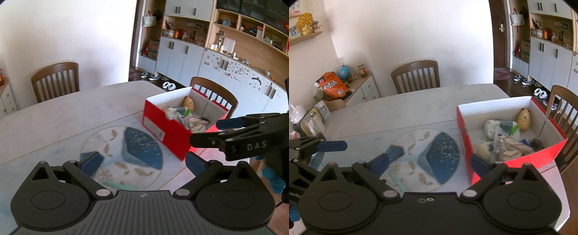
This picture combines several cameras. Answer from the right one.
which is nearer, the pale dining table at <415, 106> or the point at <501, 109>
point at <501, 109>
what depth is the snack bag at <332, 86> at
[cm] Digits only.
74.5
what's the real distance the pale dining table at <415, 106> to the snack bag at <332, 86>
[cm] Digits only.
66.3
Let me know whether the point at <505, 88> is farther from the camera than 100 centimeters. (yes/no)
Yes.
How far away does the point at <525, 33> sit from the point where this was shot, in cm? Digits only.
175.9
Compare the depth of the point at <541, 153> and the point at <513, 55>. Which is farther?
point at <513, 55>
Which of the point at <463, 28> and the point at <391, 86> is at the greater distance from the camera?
point at <391, 86>
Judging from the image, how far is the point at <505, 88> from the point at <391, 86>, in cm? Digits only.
190.9
